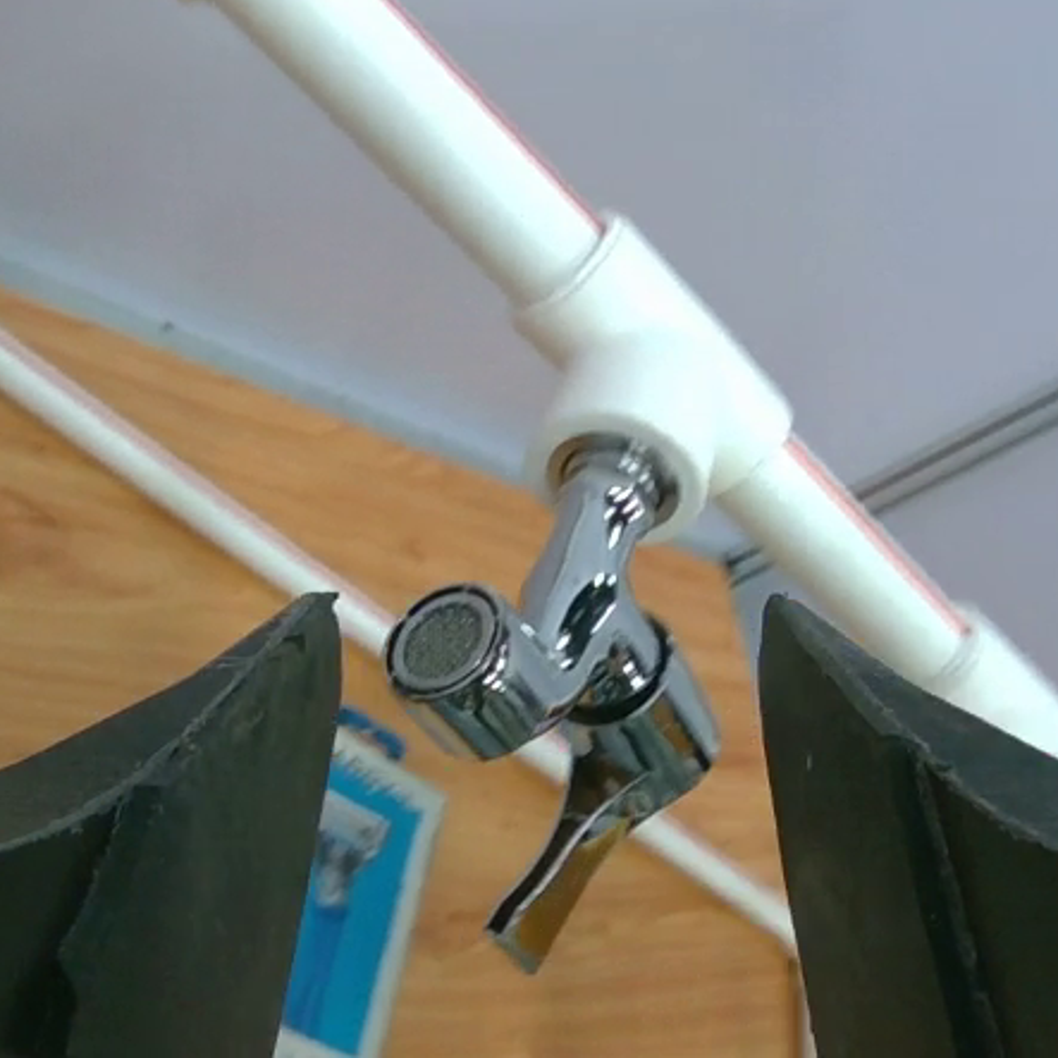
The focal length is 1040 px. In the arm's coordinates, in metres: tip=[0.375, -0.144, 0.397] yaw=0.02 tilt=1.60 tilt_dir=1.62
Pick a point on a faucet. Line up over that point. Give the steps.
Faucet: at (560, 672)
Where the gripper would land: (462, 667)
Error right in the picture ≈ 0.018 m
Error up in the picture ≈ 0.007 m
Picture right, in the arm's axes = (cos(yaw), sin(yaw)) = (cos(0.02), sin(0.02)) = (1.000, 0.020)
Picture up, in the arm's axes = (-sin(yaw), cos(yaw)) = (-0.020, 1.000)
Move = error right × picture right + error up × picture up = 0.018 × (1.000, 0.020) + 0.007 × (-0.020, 1.000) = (0.018, 0.007) m
Goal = tip + move = (0.375, -0.144) + (0.018, 0.007) = (0.393, -0.137) m
Distance to move = √(0.018² + 0.007²) = 0.019 m
Lined up to begin with (within 0.02 m)? 0.019 < 0.02, so yes
